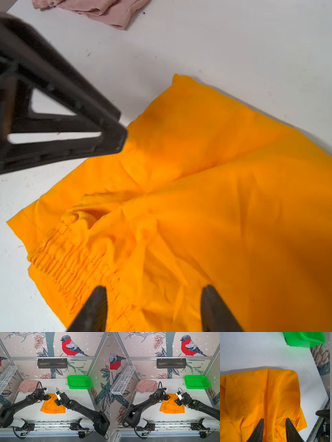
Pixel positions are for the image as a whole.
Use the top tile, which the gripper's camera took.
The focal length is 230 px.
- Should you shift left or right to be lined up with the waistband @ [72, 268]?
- left
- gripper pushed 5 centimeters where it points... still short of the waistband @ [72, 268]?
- yes
